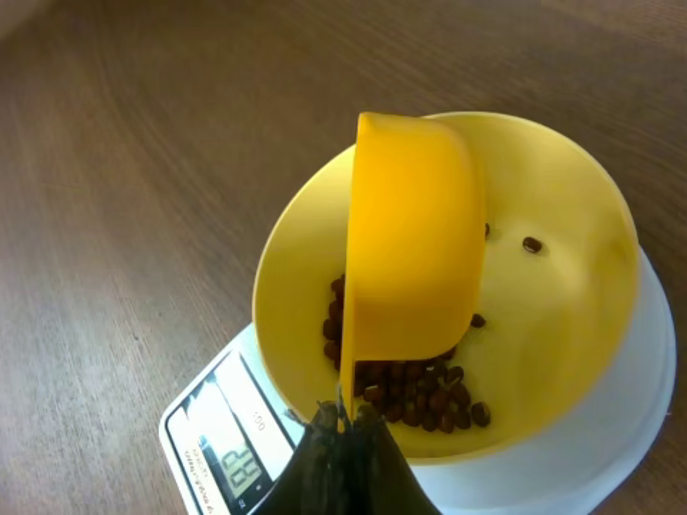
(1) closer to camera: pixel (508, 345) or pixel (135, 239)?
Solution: pixel (508, 345)
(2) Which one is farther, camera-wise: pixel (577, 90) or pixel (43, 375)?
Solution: pixel (43, 375)
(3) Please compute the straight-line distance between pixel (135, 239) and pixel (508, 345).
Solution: 0.28 metres
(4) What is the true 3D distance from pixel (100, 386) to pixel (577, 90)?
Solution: 0.33 metres
